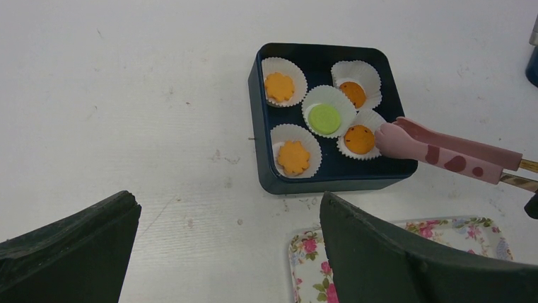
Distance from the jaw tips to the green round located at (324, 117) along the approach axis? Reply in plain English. Around 235 mm to go.
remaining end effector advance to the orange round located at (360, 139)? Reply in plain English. Approx. 209 mm.
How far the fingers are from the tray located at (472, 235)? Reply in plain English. The fingertips are 417 mm from the tray located at (472, 235).
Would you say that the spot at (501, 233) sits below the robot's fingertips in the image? Yes.
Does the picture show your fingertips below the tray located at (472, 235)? No.
